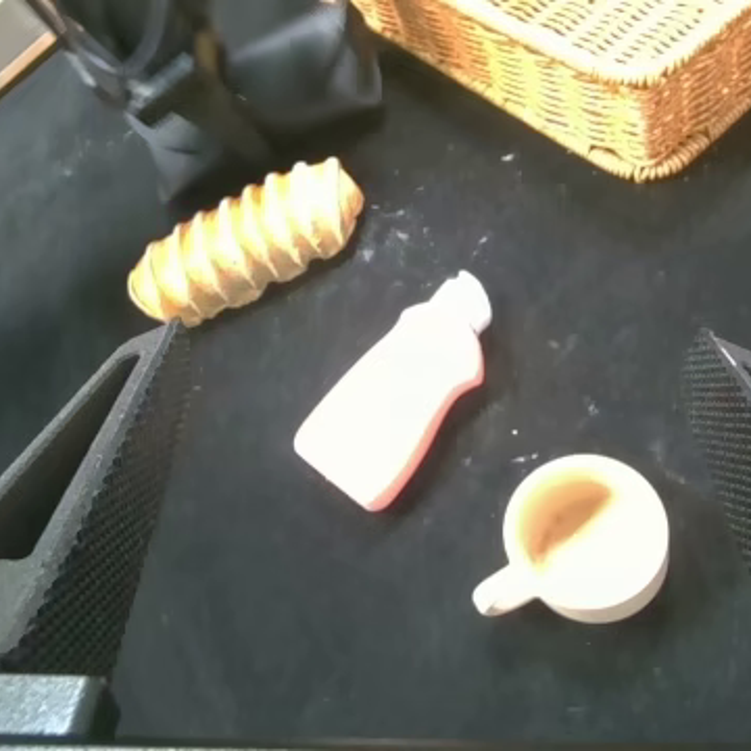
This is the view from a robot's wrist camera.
the loaf @ (245, 238) width (millimeters): 55
the cup @ (583, 537) width (millimeters): 57
the bottle @ (391, 397) width (millimeters): 48
approx. length of the bottle @ (391, 397) (millimeters): 111
